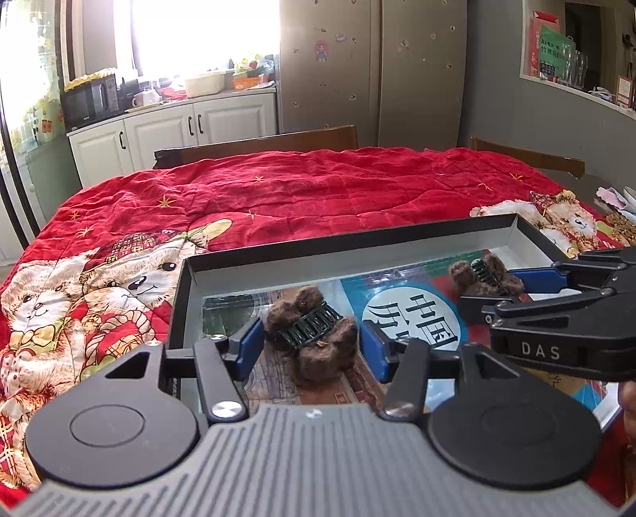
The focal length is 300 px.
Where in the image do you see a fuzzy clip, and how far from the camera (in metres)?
[312,334], 0.158 metres

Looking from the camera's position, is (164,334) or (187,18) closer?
(164,334)

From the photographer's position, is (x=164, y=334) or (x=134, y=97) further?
(x=134, y=97)

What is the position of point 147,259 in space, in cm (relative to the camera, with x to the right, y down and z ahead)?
(-17.0, 0.6, 26.6)

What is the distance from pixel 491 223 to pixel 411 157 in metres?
0.259

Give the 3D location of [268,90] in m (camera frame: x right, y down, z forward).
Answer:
(-0.254, -0.877, 1.422)

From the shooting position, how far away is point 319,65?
3.542 ft

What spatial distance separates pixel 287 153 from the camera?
0.459 meters

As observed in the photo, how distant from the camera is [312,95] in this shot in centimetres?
115.7

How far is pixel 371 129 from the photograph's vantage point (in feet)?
4.184

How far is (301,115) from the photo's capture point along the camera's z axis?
1203 mm

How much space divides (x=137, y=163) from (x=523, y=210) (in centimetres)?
184.9

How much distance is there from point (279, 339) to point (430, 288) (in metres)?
0.128

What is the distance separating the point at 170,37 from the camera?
57.70 inches

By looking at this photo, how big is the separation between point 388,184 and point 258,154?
22.2 centimetres

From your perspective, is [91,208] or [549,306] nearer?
[549,306]

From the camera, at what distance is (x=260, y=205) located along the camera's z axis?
0.351m

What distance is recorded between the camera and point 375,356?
10.5cm
